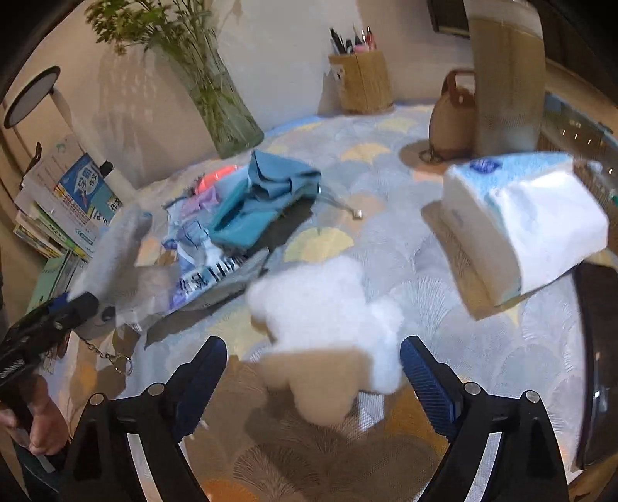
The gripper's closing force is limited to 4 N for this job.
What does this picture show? Black gripper fingers reach toward a fluffy white object on a patterned tabletop cluttered with a cloth, plastic packaging, a tissue pack and a vase of stems.
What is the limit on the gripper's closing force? The closing force is limited to 4 N.
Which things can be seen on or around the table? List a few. Fluffy white toy, tissue pack, teal cloth, vase, pen holder, books
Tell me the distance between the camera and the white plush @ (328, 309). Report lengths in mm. 141 millimeters
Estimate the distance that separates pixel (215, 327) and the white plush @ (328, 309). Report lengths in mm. 98 millimeters
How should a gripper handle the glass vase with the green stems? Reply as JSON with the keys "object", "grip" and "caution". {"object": "glass vase", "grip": "gentle and steady, around the glass body", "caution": "keep it upright so it does not tip or break"}
